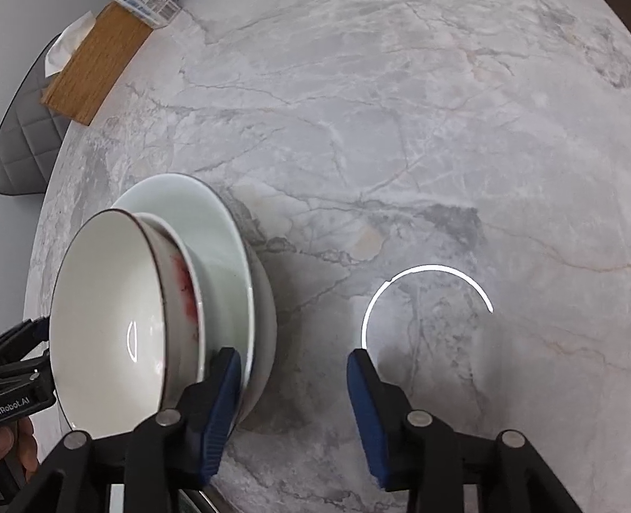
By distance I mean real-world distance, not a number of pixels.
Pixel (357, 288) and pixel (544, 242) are 9.0cm apart.
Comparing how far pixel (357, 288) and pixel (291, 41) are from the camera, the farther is pixel (291, 41).
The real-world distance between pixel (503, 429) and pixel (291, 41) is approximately 28.0cm.
